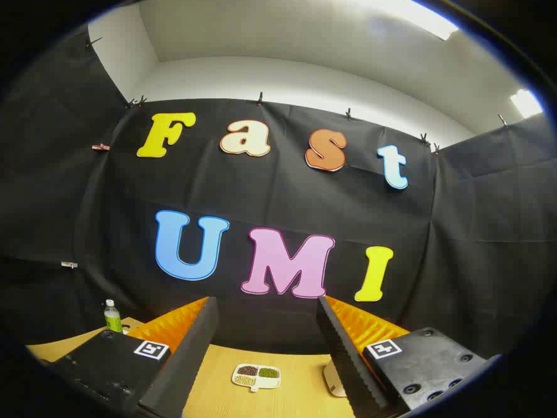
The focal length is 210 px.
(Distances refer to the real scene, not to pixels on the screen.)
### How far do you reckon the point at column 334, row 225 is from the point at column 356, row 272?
roughly 256 millimetres

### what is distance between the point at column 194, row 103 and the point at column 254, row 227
That's roughly 842 millimetres.

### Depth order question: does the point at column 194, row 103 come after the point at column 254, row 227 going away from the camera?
Yes.

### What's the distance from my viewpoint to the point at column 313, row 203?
843 millimetres.

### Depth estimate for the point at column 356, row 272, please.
I'd estimate 799 millimetres.

